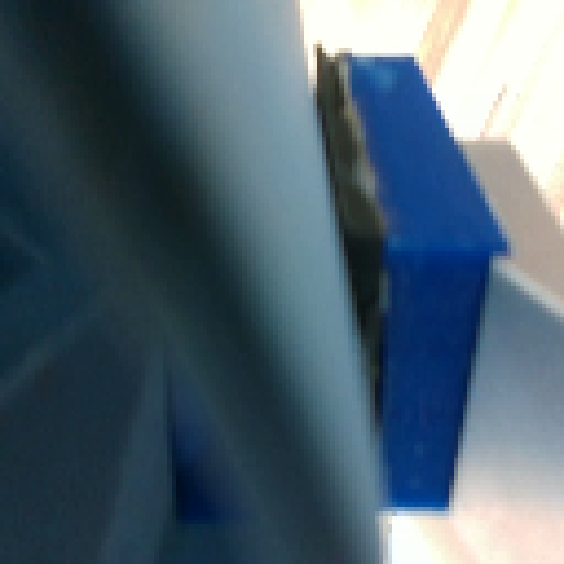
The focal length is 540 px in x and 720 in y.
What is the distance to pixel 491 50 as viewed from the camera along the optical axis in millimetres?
572

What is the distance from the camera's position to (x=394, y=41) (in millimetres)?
533

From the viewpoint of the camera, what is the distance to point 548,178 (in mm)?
623

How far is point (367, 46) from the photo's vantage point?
525 mm

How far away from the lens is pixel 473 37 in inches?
22.13

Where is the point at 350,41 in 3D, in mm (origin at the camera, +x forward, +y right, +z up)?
(518, 64, 169)

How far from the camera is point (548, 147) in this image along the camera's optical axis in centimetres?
61.6

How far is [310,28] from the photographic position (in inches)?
19.80

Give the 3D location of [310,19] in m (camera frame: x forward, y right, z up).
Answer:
(0.501, 0.026, 0.179)

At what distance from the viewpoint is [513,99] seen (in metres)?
0.590

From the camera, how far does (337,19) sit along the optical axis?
510mm
